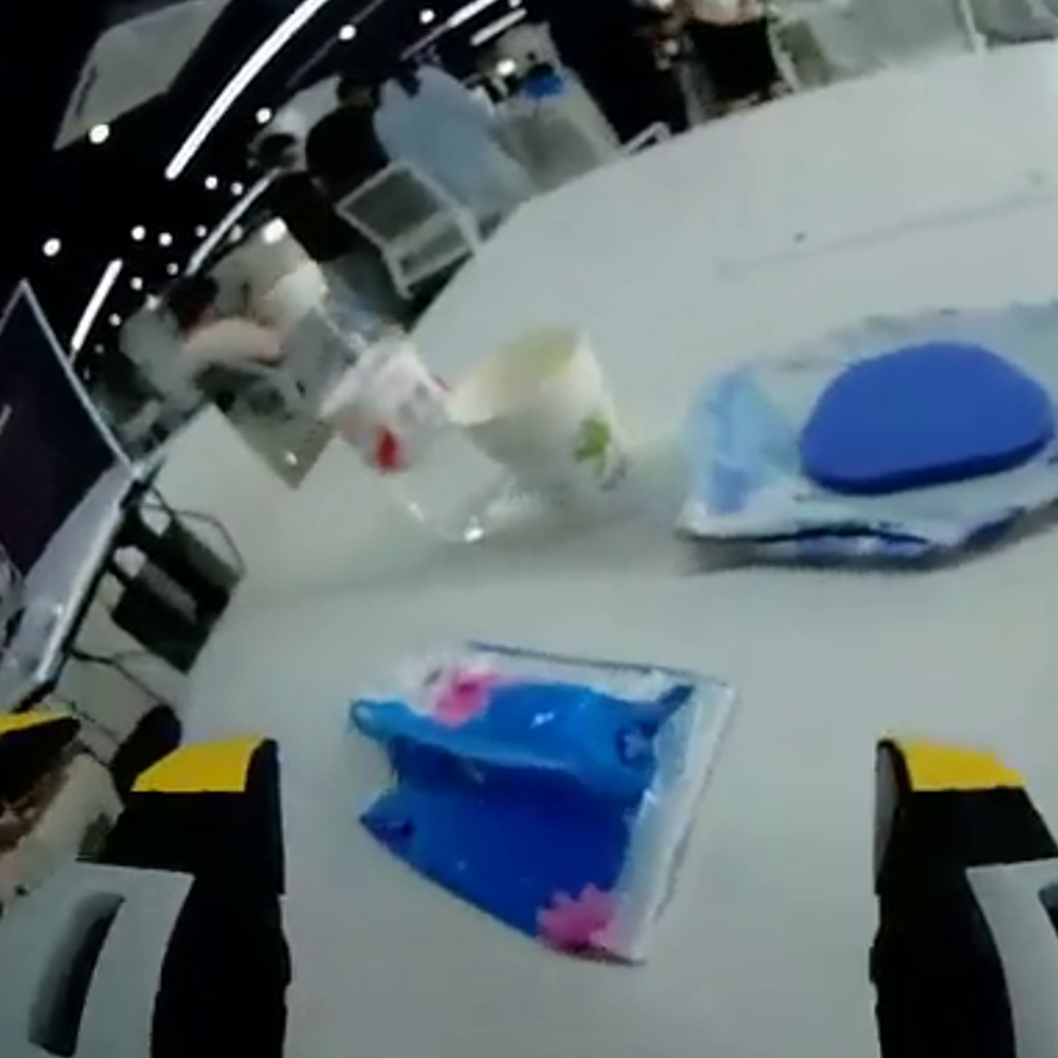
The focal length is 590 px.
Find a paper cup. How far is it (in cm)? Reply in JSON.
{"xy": [534, 406], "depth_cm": 24.2}
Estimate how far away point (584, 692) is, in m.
0.209
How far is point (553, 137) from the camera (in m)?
2.274
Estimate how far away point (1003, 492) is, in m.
0.170
